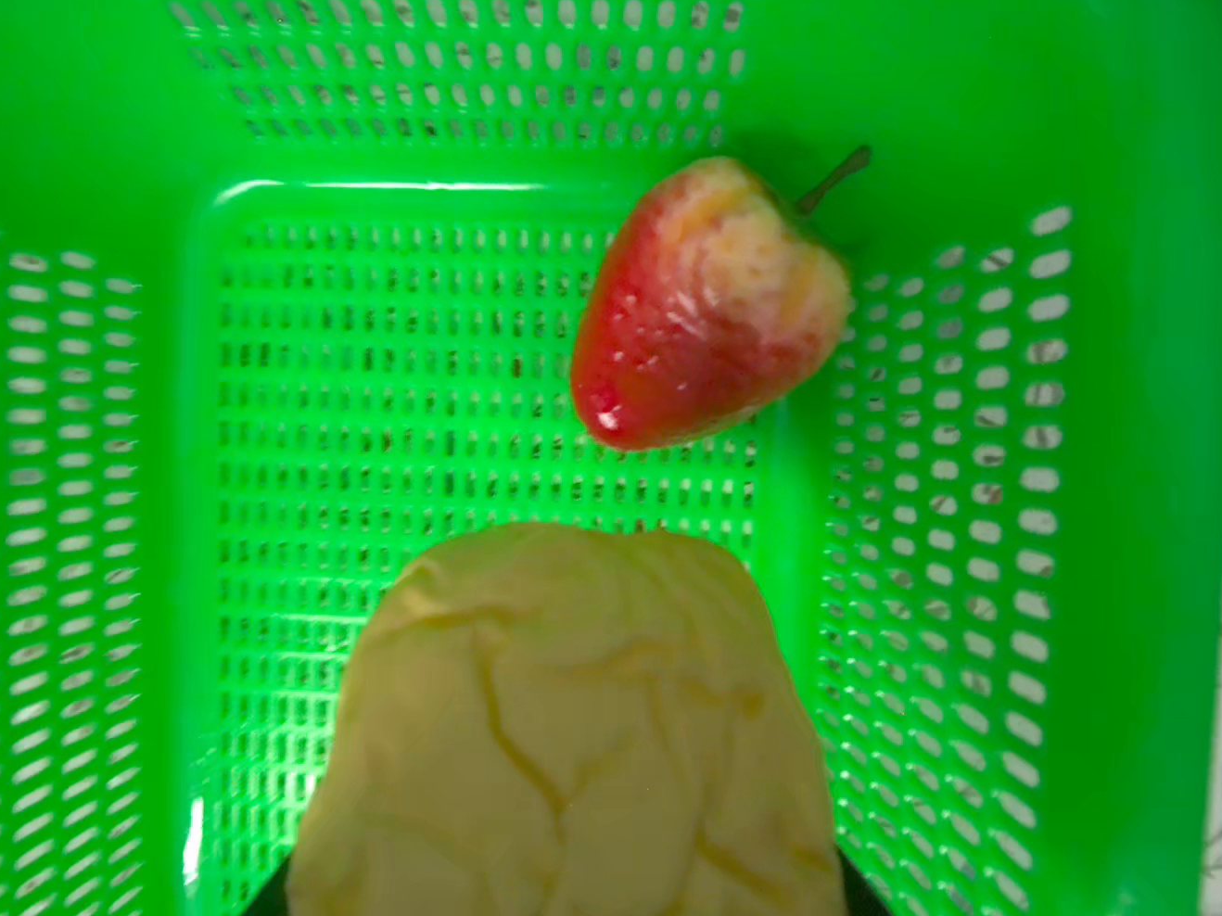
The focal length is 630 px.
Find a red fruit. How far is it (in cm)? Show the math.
Location: (717, 310)
Opposite edges: (585, 425), (793, 222)
Apparent size = sqrt((793 - 585)^2 + (425 - 222)^2) = 291 px
Physical size: about 6.8 cm
Depth = focal length * physical size / apparent size = 630 * 6.8 / 291 = 14.7 cm
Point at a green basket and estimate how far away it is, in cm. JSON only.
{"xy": [172, 206], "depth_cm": 18.4}
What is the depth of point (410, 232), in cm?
19.4
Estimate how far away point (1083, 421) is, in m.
0.106
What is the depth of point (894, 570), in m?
0.155
